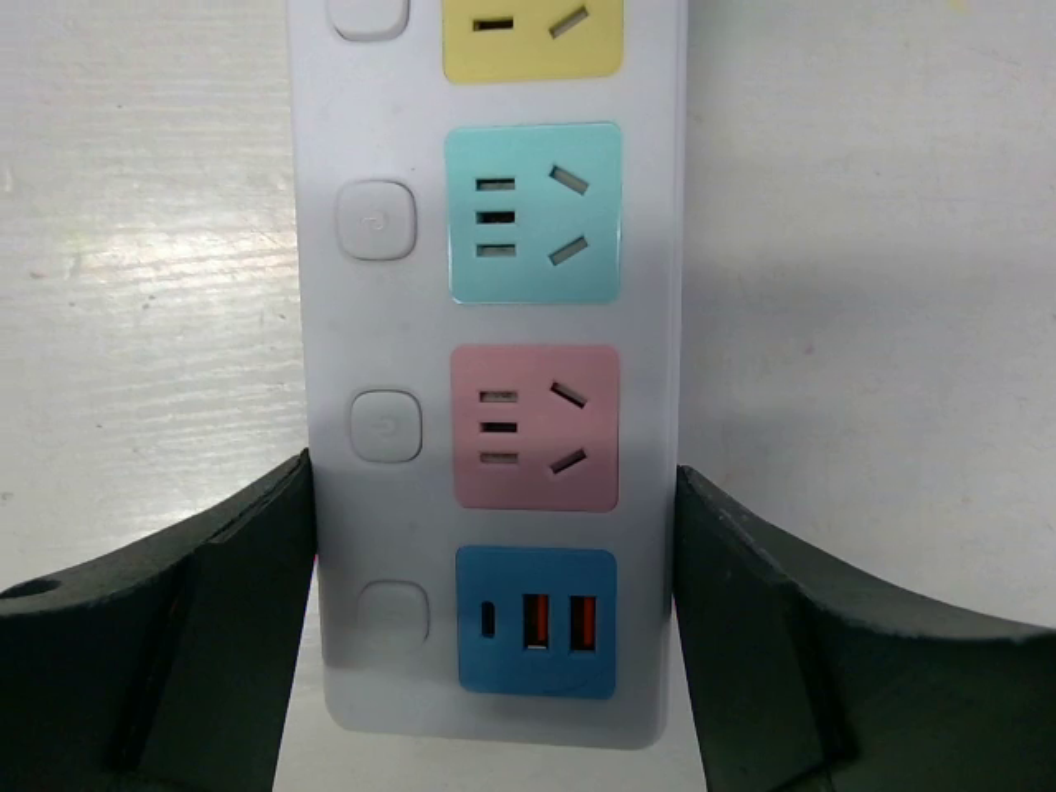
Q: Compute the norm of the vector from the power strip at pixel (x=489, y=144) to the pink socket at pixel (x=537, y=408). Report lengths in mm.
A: 48mm
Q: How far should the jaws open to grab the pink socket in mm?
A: 31mm
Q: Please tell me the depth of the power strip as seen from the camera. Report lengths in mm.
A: 115mm
